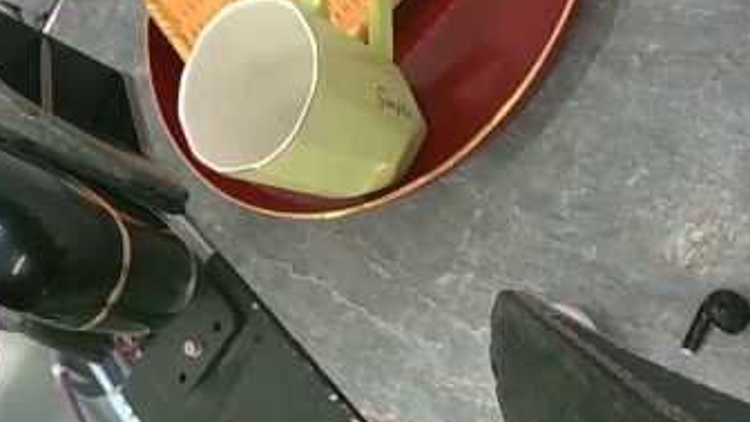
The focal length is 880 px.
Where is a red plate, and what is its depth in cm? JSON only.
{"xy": [483, 25], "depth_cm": 44.6}
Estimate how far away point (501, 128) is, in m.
0.423
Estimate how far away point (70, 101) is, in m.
0.220
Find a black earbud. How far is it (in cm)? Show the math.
Position in the image: (726, 309)
Opposite edges: (688, 331), (748, 301)
Apparent size = sqrt((748 - 688)^2 + (331 - 301)^2) = 67 px
True size: about 2.6 cm
Distance = focal length * true size / apparent size = 880 * 2.6 / 67 = 34.1 cm
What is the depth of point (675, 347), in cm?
36.1
